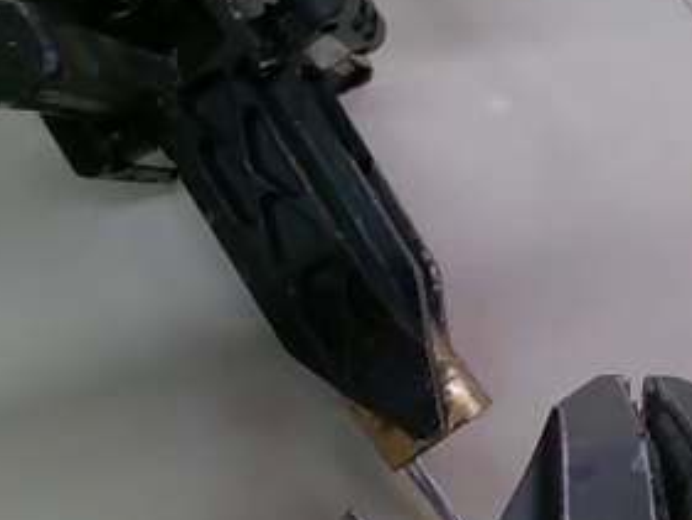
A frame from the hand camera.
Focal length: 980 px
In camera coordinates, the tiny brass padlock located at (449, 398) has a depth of 6.5 inches.
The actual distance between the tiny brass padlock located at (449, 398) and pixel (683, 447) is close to 3.6 inches.
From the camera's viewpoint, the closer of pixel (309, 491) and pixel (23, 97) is pixel (23, 97).
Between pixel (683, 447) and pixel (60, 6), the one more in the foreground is pixel (683, 447).
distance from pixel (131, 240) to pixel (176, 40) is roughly 1.9 inches
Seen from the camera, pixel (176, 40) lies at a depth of 6.8 inches.
